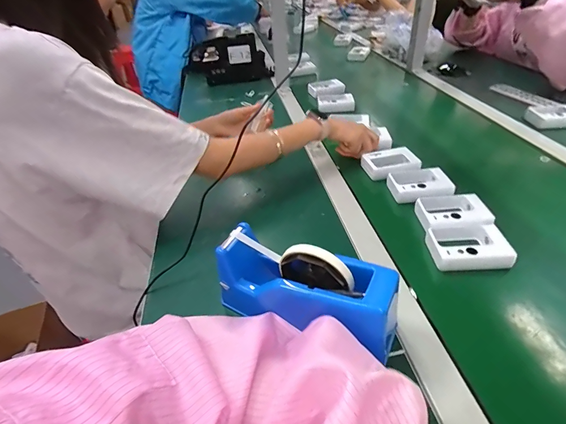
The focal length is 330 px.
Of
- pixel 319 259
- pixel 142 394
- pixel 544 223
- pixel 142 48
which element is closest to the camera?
pixel 142 394

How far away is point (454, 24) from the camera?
1.18 m

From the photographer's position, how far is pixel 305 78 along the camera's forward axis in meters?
1.19

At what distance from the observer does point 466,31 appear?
117.3 cm

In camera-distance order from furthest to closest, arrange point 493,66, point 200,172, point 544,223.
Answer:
point 493,66 > point 544,223 > point 200,172

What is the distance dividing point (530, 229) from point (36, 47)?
1.30 m

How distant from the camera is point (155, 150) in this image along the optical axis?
49.8 cm

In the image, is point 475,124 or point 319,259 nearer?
point 319,259

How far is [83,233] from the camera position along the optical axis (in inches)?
21.10

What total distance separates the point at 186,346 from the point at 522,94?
1031 millimetres

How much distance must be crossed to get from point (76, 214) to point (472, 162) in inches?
48.33

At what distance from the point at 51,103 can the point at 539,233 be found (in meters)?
1.27

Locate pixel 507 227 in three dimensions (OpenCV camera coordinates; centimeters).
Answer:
(76.4, 5.3, 113.5)

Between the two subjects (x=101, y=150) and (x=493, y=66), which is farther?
(x=493, y=66)

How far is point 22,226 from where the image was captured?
0.49 metres

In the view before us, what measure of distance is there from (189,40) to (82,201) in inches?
55.22

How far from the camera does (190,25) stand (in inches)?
65.05

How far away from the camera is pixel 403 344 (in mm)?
368

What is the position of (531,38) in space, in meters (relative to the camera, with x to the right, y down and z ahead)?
(0.612, -0.428, 0.820)

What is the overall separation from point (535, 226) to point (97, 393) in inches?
48.96

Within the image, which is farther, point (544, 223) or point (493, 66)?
point (493, 66)

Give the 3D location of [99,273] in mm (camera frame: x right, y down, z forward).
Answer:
(-314, 105, 572)

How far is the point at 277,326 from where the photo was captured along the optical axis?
36.4 cm
